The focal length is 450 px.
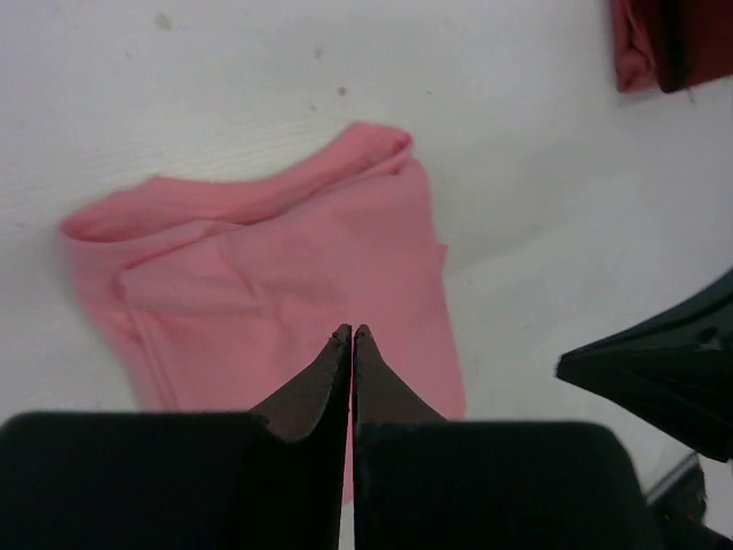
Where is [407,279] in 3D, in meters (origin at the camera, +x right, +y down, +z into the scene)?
(0.024, 0.000, 0.328)

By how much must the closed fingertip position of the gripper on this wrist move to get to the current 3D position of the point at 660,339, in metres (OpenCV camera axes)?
(0.139, 0.003, 0.053)

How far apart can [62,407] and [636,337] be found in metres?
0.29

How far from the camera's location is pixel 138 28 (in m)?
0.23

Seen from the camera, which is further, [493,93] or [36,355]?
[493,93]

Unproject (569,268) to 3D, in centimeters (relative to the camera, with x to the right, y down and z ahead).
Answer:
(18.5, -0.9, 42.0)

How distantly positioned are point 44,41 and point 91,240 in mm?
95

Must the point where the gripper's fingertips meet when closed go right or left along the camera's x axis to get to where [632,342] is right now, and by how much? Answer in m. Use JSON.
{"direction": "right", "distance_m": 0.133}

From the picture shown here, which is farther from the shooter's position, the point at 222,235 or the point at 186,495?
the point at 222,235

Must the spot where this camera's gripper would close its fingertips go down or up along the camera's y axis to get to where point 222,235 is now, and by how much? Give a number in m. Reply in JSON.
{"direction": "up", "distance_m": 0.049}

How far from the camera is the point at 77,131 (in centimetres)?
22.0

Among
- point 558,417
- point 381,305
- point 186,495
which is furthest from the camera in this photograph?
point 558,417

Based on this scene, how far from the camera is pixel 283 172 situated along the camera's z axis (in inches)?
10.79

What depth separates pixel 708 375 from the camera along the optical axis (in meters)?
0.19

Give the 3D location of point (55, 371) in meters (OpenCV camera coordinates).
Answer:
(-0.163, 0.048, 0.226)

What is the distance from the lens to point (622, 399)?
0.746 ft

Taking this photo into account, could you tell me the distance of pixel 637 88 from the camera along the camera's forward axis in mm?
422

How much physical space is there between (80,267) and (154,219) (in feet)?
0.14

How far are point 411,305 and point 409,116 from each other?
136 millimetres

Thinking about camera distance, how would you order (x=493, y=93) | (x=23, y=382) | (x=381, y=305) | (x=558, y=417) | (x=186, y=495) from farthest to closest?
(x=558, y=417)
(x=493, y=93)
(x=381, y=305)
(x=23, y=382)
(x=186, y=495)

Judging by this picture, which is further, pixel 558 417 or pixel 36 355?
pixel 558 417

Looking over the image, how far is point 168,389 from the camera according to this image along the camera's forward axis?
251 millimetres

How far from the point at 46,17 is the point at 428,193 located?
238mm

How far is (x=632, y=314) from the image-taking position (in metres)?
0.48

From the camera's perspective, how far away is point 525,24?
0.36m

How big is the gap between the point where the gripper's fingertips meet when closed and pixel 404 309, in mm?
184

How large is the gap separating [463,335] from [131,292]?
241 mm
